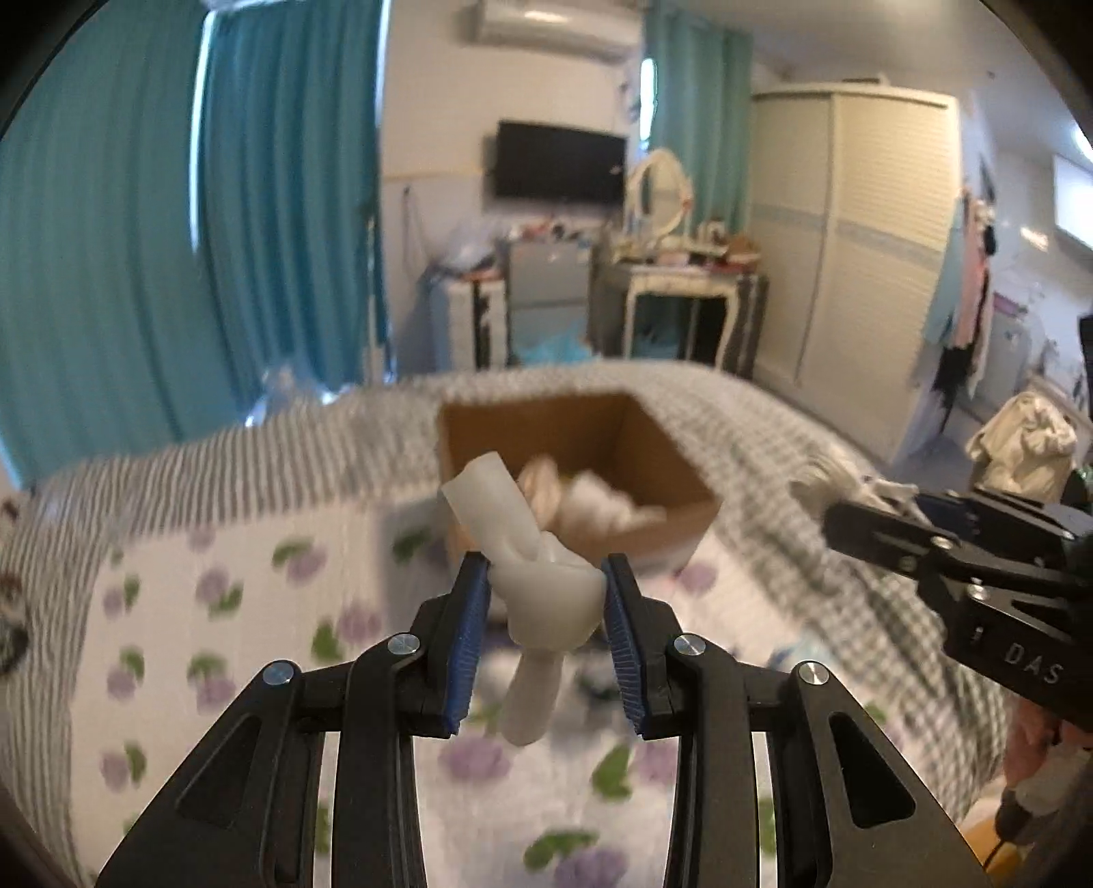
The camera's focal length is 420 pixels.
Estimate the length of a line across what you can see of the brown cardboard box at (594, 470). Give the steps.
True span ≈ 24.6 cm
Endpoints: (476, 404), (704, 532)
Apparent span = √((704 - 476)² + (532 - 404)²) = 261 px
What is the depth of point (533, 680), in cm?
10.9
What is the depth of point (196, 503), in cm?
41.2
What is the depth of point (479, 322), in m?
1.76
